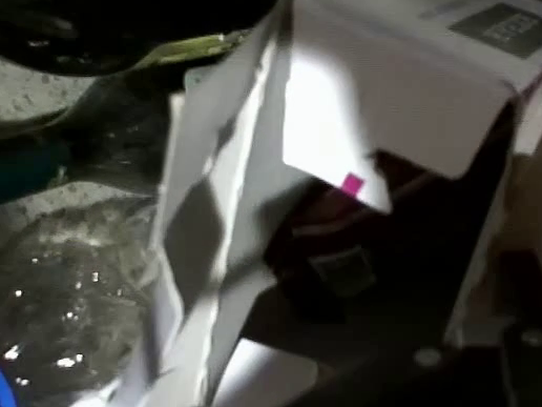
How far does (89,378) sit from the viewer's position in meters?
0.39

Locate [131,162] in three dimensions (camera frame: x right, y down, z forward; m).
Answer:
(-0.067, -0.020, 0.397)

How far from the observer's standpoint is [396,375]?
0.370 feet

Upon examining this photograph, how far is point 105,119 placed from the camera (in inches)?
15.45

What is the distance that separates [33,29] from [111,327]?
0.501 feet

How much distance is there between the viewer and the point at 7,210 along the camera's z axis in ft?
1.33

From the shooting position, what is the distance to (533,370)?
110mm

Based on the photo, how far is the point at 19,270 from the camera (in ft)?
1.30

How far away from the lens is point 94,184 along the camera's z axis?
433 mm

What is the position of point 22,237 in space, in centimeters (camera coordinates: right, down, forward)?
(-12.1, 1.7, 40.6)

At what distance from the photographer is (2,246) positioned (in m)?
0.40
